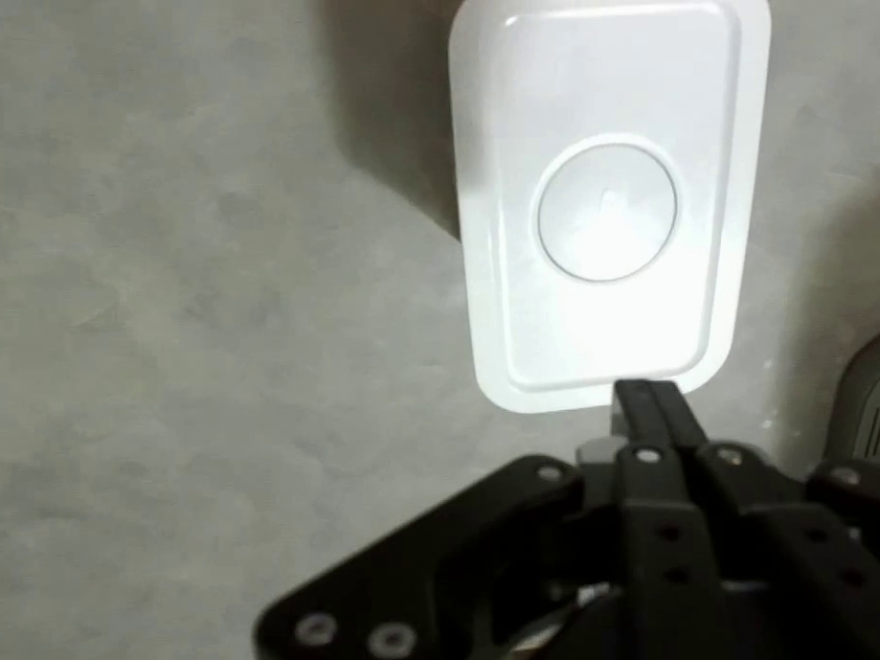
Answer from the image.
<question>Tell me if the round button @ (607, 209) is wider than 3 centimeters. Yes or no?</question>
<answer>yes</answer>
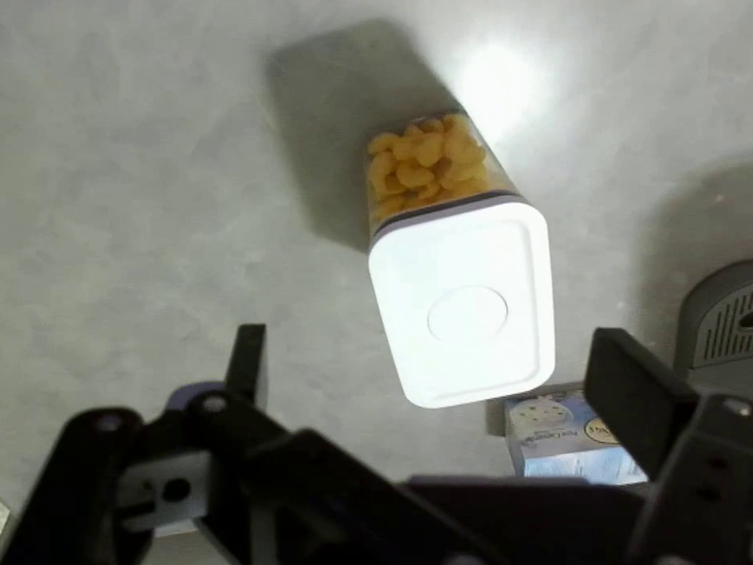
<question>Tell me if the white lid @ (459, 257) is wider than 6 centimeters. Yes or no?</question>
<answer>yes</answer>
